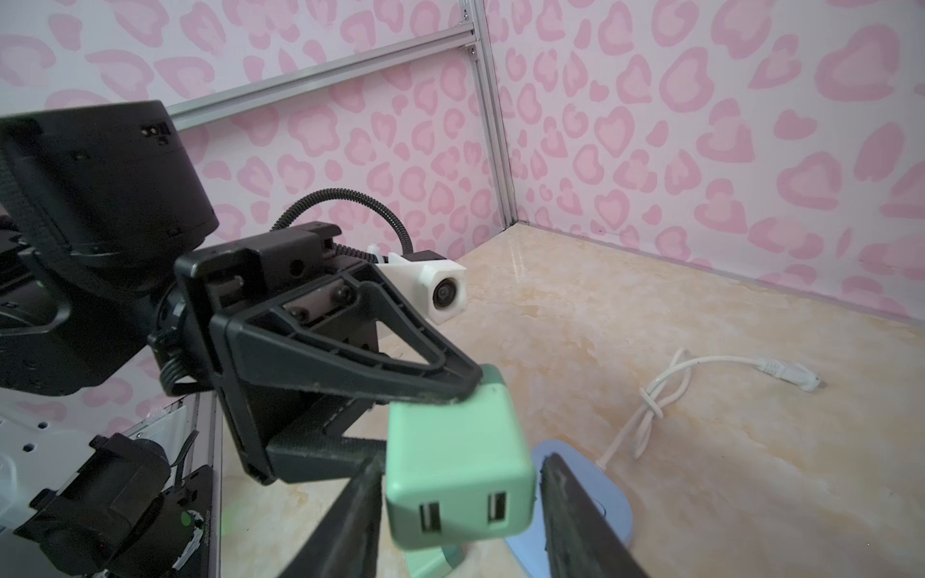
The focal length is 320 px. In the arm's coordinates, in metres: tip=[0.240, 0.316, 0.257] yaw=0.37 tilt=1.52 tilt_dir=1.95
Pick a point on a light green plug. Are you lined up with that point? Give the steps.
Light green plug: at (460, 472)
Spot straight below the gripper: (456, 475)
Offset right in the image ≈ 0.004 m
Offset up in the image ≈ -0.007 m
Image right, in the arm's axes = (cos(yaw), sin(yaw)) = (cos(0.37), sin(0.37)) = (0.932, 0.362)
Image up, in the arm's axes = (-sin(yaw), cos(yaw)) = (-0.362, 0.932)
Move = offset right × image right + offset up × image up = 0.004 × (0.932, 0.362) + (-0.007) × (-0.362, 0.932) = (0.006, -0.005) m
Target = tip + move = (0.240, 0.316) + (0.006, -0.005) = (0.246, 0.311) m
Distance to move = √(0.006² + (-0.005)²) = 0.008 m
Lined up (within 0.02 m)? 0.008 < 0.02, so yes
